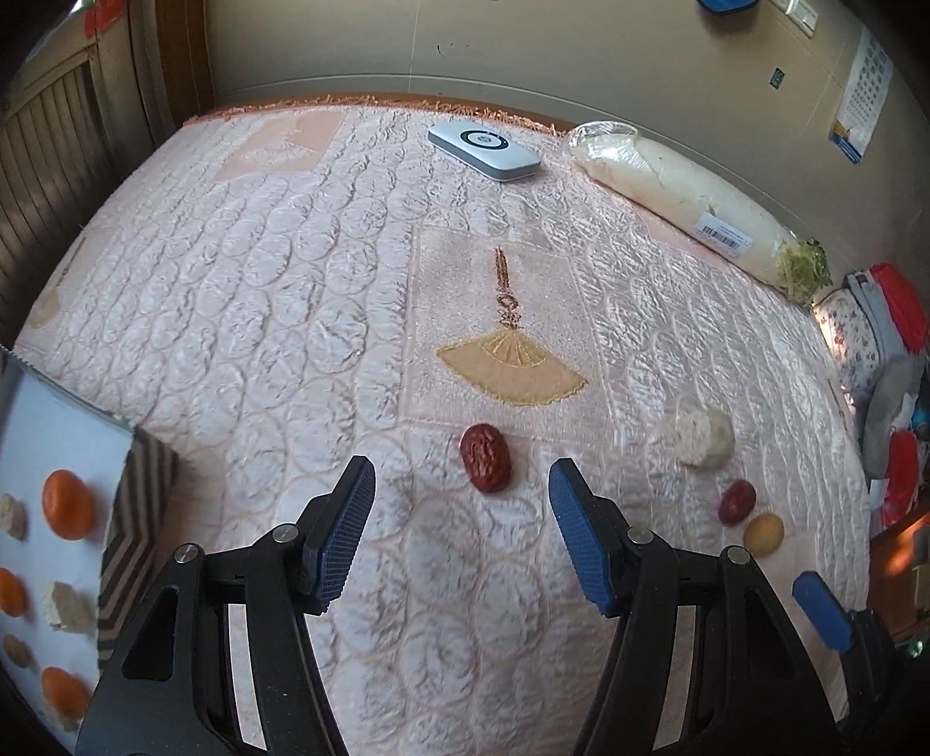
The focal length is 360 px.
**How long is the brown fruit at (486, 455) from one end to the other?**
0.028m

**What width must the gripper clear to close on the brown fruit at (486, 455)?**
0.018m

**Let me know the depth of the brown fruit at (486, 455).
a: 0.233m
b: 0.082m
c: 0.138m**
c: 0.138m

